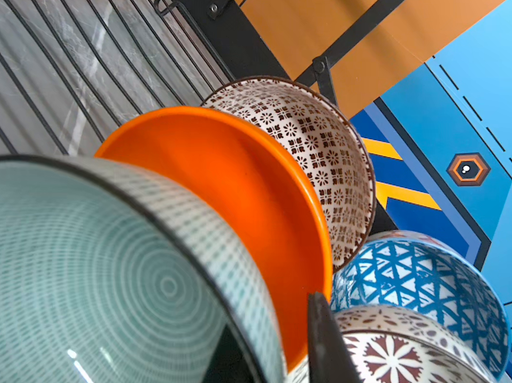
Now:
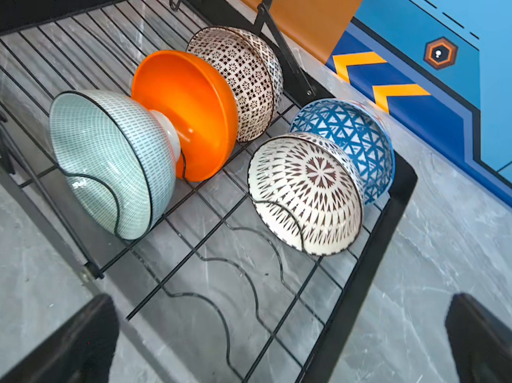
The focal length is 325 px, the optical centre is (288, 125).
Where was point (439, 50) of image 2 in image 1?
[468, 165]
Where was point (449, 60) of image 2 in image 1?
[476, 179]
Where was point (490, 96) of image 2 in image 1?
[506, 231]
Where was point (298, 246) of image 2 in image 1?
out of view
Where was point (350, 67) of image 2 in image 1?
hidden
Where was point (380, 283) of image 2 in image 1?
out of view
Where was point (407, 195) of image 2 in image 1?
out of view
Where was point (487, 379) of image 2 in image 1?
on the gripper
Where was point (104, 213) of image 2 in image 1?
out of view
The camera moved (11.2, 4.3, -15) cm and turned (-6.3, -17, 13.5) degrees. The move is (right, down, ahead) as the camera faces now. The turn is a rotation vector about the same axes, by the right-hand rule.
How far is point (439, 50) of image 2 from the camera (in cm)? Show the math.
In image 1: (468, 165)
Lens distortion: small
Corrected for the turn = (468, 165) rotated by (6.3, 17, -13.5) degrees = (625, 67)
Disparity in x = 625 - 439 = 186 px
Pixels from centre = 625 - 288 = 337 px
Depth = (focal length * move right - pixels from centre * move ahead) / disparity = (325 * 11.2 - 337 * (-15)) / 186 = (3640 - (-5055)) / 186 = 8695 / 186 = 46.7 cm
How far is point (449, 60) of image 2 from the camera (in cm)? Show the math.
In image 1: (476, 179)
Lens distortion: small
Corrected for the turn = (476, 179) rotated by (6.3, 17, -13.5) degrees = (640, 82)
Disparity in x = 640 - 449 = 191 px
Pixels from centre = 640 - 288 = 352 px
Depth = (focal length * move right - pixels from centre * move ahead) / disparity = (325 * 11.2 - 352 * (-15)) / 191 = (3640 - (-5280)) / 191 = 8920 / 191 = 46.7 cm
